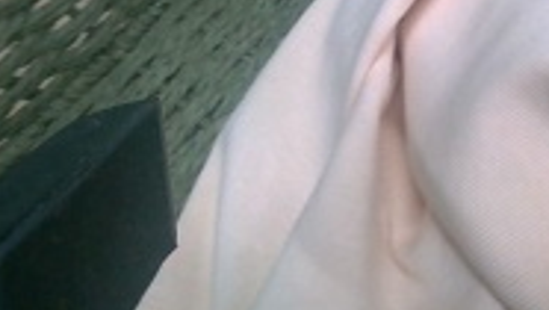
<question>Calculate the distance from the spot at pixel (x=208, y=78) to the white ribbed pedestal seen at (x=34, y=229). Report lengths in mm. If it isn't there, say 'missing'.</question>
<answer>missing</answer>
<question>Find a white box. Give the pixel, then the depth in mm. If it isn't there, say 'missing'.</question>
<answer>missing</answer>
<question>How far away does the cloth seen at (x=494, y=169) sit from the point where this was shot (mm)? If it isn't there, say 'missing'.</question>
<answer>101 mm.</answer>
